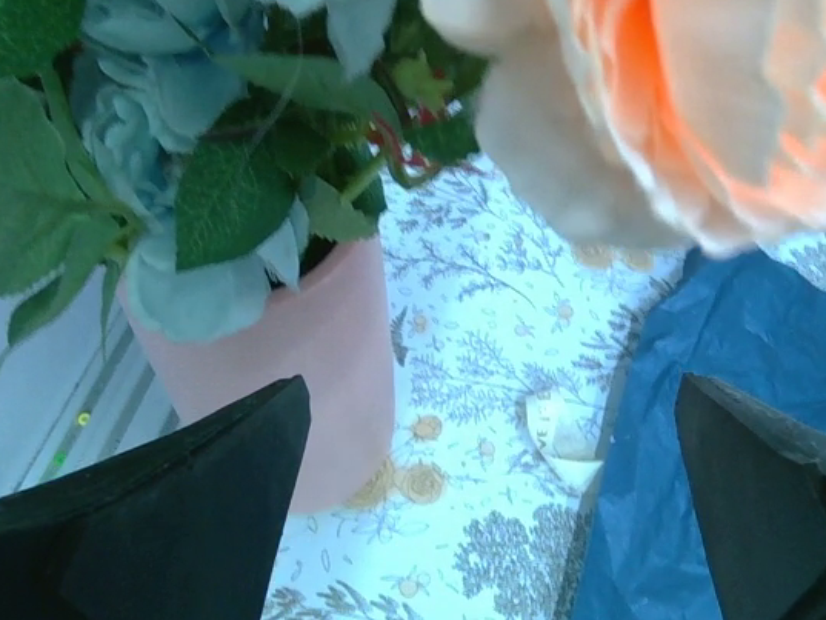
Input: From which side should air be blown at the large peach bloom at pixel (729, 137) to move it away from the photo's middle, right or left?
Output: Left.
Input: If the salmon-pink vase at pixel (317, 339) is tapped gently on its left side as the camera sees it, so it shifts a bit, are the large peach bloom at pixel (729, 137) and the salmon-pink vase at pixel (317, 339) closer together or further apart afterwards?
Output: Closer together.
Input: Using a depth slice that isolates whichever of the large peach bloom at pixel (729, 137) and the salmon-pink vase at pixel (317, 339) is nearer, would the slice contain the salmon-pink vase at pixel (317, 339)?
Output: No.
